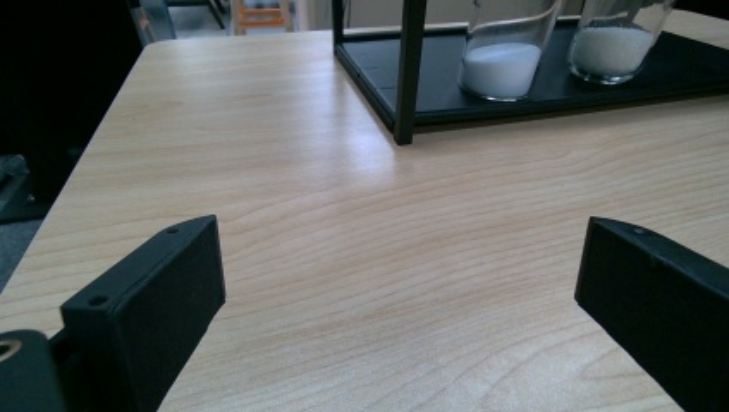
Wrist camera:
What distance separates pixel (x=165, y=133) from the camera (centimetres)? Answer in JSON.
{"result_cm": 26.3}

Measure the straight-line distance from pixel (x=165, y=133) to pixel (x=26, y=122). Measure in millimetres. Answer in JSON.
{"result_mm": 1091}

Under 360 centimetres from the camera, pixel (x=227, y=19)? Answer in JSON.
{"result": true}

